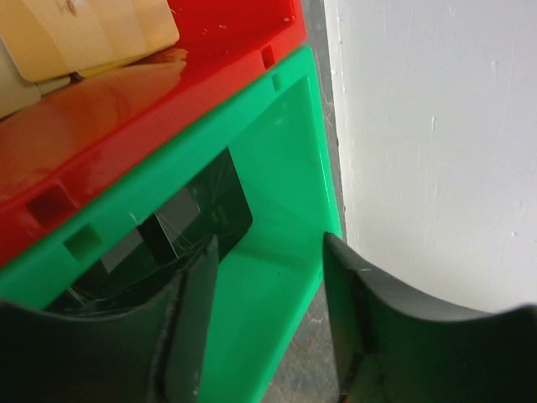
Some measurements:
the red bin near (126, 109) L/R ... Left.
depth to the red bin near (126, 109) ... 8.9 cm.
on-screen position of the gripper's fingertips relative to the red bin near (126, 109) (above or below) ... Below.
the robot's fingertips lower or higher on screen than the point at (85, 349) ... Higher.
